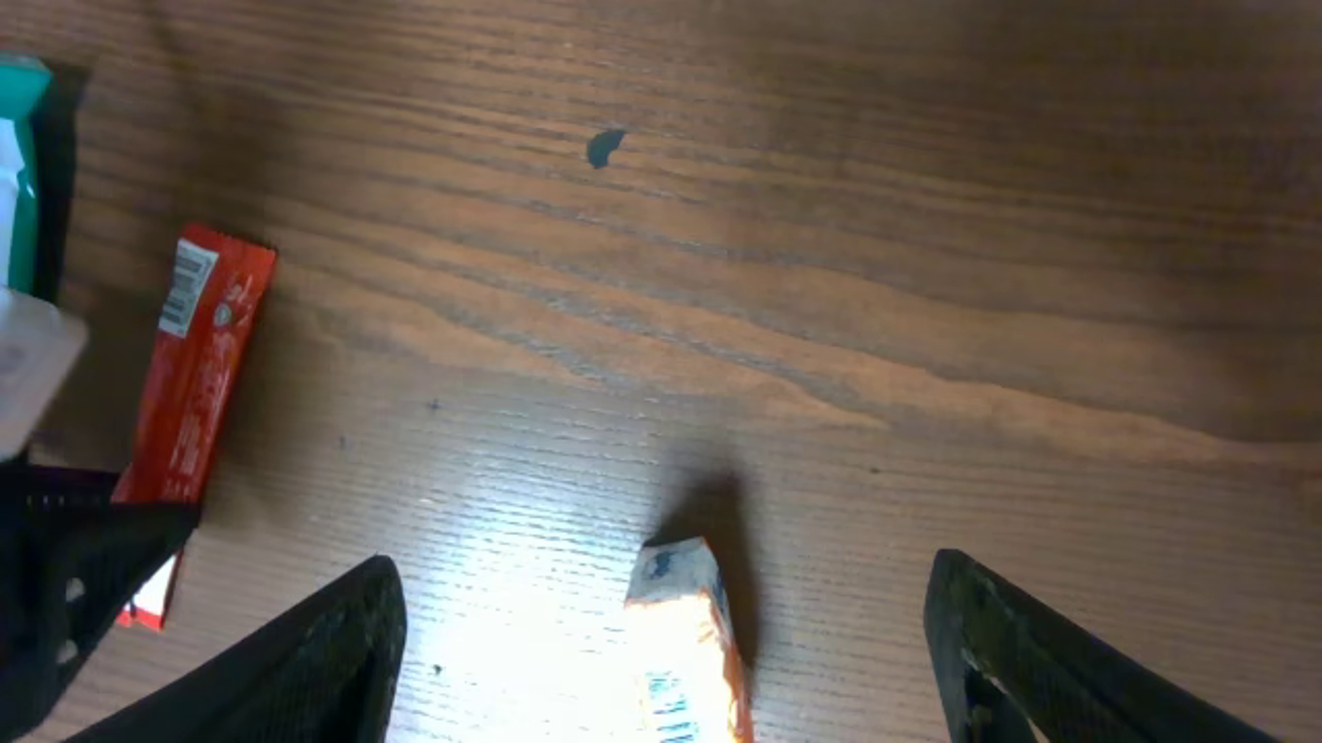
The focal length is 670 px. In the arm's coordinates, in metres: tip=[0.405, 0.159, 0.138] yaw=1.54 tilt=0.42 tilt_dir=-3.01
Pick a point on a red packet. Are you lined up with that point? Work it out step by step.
Red packet: pixel (222, 265)
Where the gripper would land: (686, 461)
Gap right in the image: about -0.172 m
Gap up in the image: about 0.071 m
Image right, in the arm's axes = (cos(yaw), sin(yaw)) = (cos(1.54), sin(1.54)) = (0.031, 1.000)
Image up, in the arm's axes = (-sin(yaw), cos(yaw)) = (-1.000, 0.031)
Move = gap right * image right + gap up * image up = -0.172 * (0.031, 1.000) + 0.071 * (-1.000, 0.031) = (-0.076, -0.170) m
New position = tip + move = (0.405, 0.159) + (-0.076, -0.170) = (0.329, -0.011) m
Distance to move = sqrt((-0.076)^2 + (-0.170)^2) = 0.186 m
Lined up (within 0.02 m)? 0.186 >= 0.02, so no
